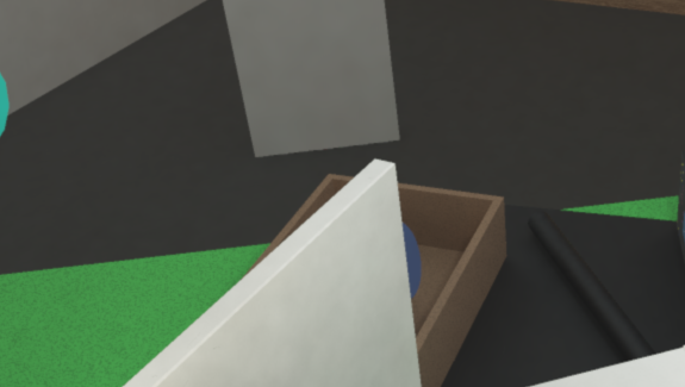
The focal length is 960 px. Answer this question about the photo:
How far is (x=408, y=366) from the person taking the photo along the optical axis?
24.79 inches

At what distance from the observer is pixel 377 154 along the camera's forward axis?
293.8 centimetres

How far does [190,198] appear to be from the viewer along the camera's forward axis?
286.3 centimetres

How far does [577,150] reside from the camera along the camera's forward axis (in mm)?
2806

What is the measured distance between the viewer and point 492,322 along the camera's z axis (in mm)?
934

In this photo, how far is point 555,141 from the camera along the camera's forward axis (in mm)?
2867

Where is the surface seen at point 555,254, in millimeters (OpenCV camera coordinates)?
(218, 62, 980)

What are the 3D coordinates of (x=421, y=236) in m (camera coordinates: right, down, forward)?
(0.085, 0.047, 1.045)

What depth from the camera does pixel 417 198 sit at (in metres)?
1.018

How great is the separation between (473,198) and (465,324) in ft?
0.463

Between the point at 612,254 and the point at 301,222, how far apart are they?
0.326 metres

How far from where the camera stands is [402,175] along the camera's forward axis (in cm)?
281.5

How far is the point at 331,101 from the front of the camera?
2.912 meters

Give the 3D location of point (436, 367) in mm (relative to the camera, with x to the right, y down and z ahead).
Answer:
(83, 154, 851)
